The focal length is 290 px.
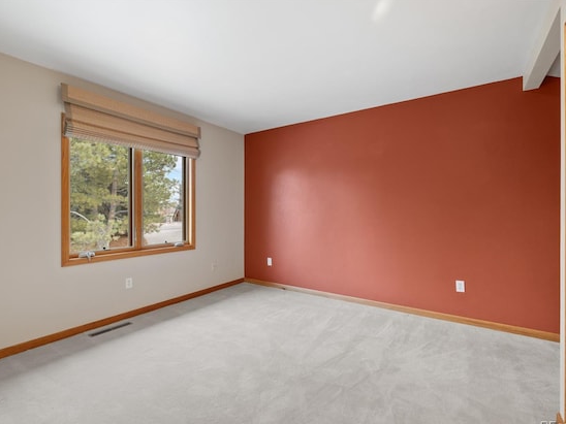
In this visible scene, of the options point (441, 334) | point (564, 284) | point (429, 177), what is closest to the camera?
point (564, 284)

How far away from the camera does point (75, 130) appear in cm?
256

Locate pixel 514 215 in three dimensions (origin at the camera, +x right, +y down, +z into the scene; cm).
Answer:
(215, 3, 275)

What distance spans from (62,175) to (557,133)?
4359 millimetres

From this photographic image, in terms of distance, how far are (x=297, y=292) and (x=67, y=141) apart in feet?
10.4

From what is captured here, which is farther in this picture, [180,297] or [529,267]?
[180,297]

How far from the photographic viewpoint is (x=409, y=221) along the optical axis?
3.27 meters

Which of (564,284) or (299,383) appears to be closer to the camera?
(564,284)

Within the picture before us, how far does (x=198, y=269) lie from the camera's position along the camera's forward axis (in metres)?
3.88

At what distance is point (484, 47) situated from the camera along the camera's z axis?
7.41 ft

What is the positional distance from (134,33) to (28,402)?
8.00 feet

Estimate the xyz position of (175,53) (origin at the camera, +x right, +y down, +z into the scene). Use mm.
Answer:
(-847, -1243, 2271)

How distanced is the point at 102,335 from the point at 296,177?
9.47 ft

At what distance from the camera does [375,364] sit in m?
2.14

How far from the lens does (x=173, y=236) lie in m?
3.70

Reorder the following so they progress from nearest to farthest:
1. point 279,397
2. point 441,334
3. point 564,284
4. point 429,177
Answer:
point 564,284 → point 279,397 → point 441,334 → point 429,177

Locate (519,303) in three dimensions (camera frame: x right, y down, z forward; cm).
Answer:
(217, 85, 273)

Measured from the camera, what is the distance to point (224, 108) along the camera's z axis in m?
3.51

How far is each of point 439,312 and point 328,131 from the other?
2480 millimetres

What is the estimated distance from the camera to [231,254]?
14.6ft

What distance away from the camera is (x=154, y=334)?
104 inches

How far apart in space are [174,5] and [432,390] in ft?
9.38

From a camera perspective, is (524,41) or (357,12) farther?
(524,41)
